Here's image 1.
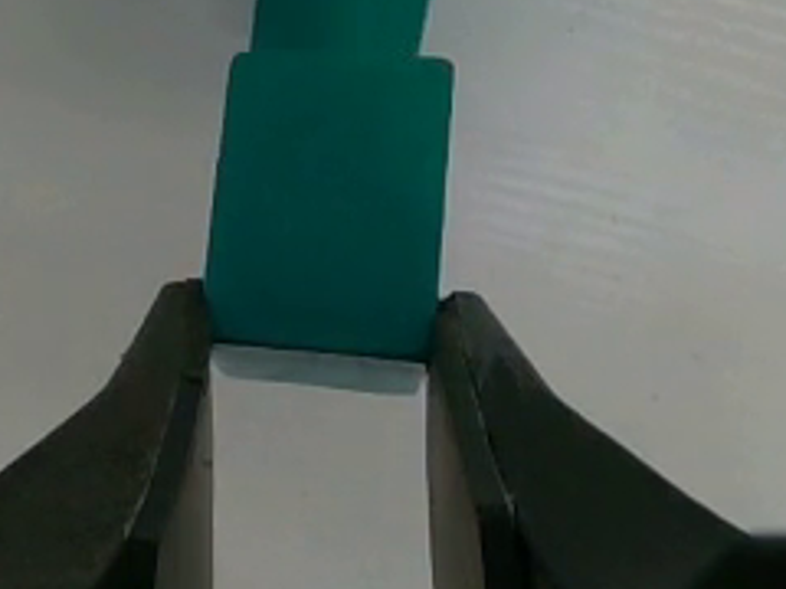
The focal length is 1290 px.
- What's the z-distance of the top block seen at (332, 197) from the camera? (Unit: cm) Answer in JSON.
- {"value_cm": 14.4}
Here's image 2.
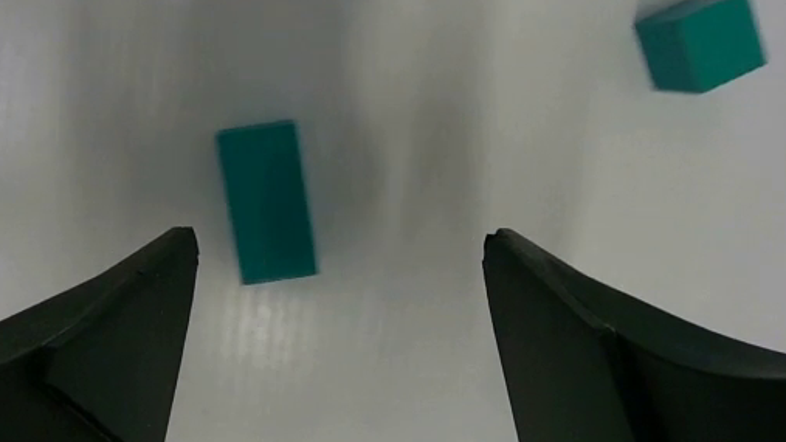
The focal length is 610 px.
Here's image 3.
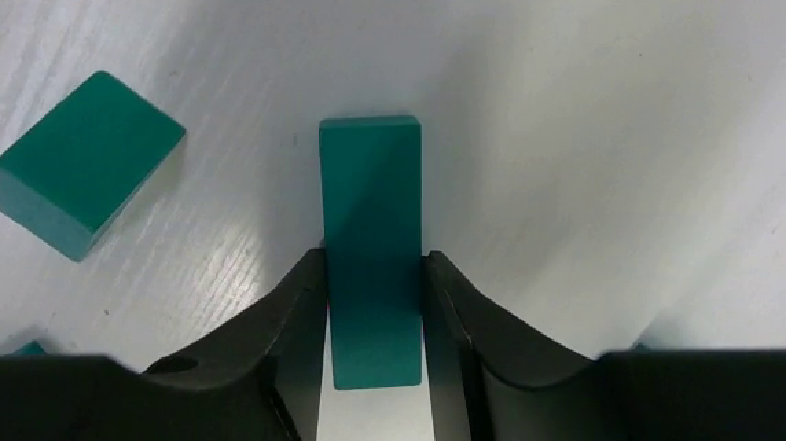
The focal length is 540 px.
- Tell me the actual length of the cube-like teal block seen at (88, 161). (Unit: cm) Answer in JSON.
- {"value_cm": 4.4}
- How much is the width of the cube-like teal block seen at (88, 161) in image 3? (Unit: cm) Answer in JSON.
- {"value_cm": 2.6}
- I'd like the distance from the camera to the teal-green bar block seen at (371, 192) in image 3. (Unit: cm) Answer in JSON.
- {"value_cm": 13.6}
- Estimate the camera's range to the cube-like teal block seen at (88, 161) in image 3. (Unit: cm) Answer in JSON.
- {"value_cm": 12.3}
